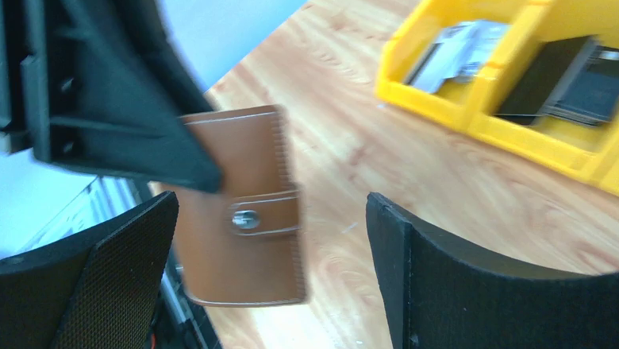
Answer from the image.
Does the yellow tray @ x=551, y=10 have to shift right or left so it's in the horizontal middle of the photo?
left
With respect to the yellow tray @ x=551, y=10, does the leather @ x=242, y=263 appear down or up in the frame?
down
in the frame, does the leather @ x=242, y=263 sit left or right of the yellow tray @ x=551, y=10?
left
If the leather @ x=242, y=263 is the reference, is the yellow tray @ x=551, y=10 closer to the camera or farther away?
farther
